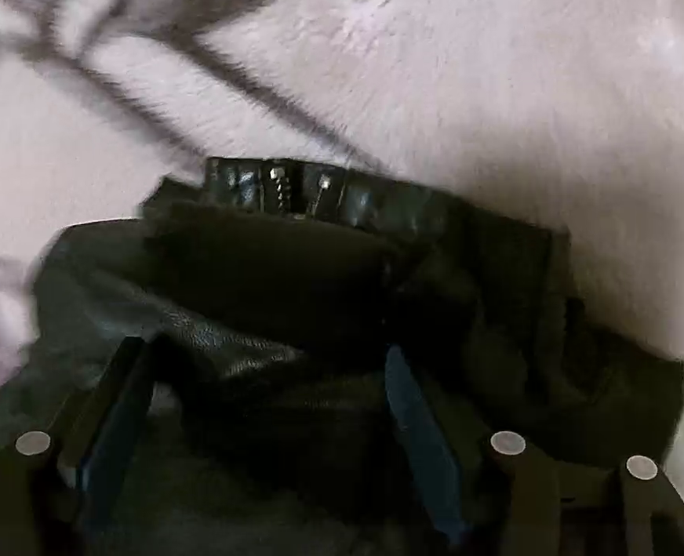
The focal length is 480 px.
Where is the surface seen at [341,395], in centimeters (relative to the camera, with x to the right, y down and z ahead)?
(0.0, 2.8, 11.2)

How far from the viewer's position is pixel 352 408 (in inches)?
4.44

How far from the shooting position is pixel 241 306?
0.333 feet

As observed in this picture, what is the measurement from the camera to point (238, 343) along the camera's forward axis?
4.02 inches

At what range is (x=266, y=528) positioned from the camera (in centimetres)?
10.6

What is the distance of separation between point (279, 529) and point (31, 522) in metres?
0.070

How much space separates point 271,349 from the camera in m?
0.104

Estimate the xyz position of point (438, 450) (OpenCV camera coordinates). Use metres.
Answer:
(0.017, 0.030, 0.078)

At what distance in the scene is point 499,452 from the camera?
0.071m

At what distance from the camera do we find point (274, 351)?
0.104m

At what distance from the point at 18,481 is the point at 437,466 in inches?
2.62

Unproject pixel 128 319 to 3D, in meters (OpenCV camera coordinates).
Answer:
(-0.049, 0.010, 0.103)

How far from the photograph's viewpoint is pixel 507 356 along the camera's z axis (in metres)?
0.114

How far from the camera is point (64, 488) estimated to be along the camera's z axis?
0.060 m
